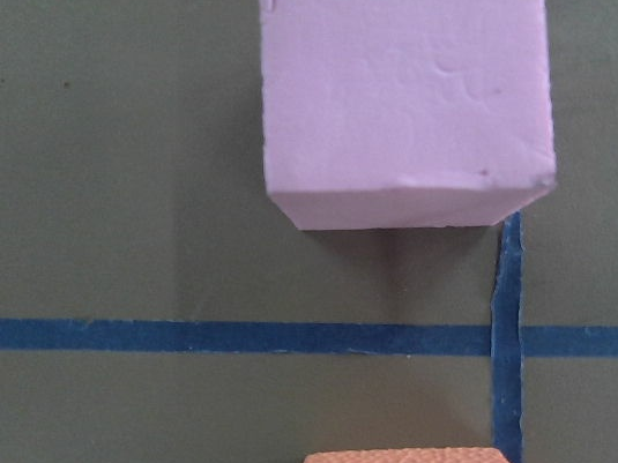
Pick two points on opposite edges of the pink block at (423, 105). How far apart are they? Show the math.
True size ≈ 6.1 cm
Opposite edges: (265, 109), (549, 102)
Size in the image = √((549 - 265)² + (109 - 102)²) = 284 px
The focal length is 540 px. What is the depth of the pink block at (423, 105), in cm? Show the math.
Depth = focal length · true size / size in the image = 540 · 6.1 / 284 = 11.6 cm
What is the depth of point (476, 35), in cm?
11.7
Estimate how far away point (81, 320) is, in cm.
17.0
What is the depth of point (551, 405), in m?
0.17
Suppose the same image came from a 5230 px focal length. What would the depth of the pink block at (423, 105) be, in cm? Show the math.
Depth = focal length · true size / size in the image = 5230 · 6.1 / 284 = 112.3 cm
